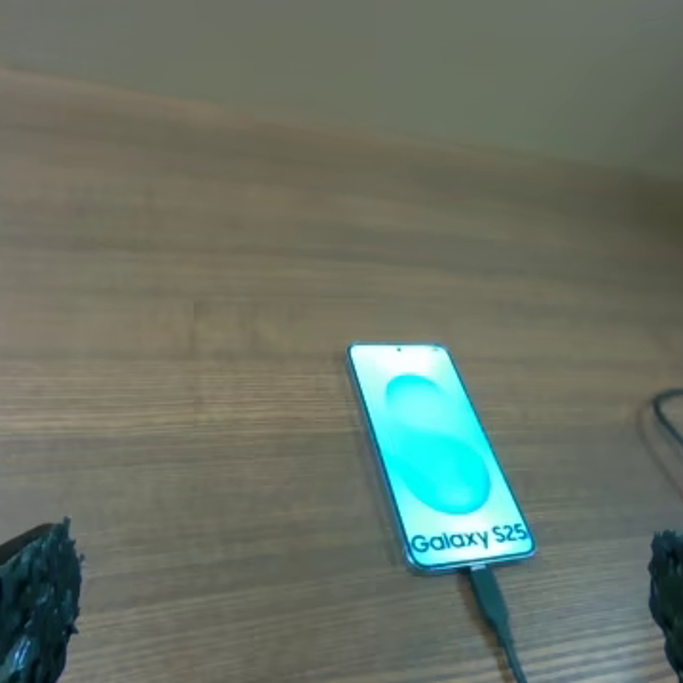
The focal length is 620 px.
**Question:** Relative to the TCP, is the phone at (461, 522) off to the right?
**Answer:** Yes

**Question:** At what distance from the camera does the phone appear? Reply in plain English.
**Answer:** The camera is 12.1 inches from the phone.

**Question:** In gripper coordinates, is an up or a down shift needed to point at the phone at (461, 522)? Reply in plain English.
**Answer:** You'd move down.

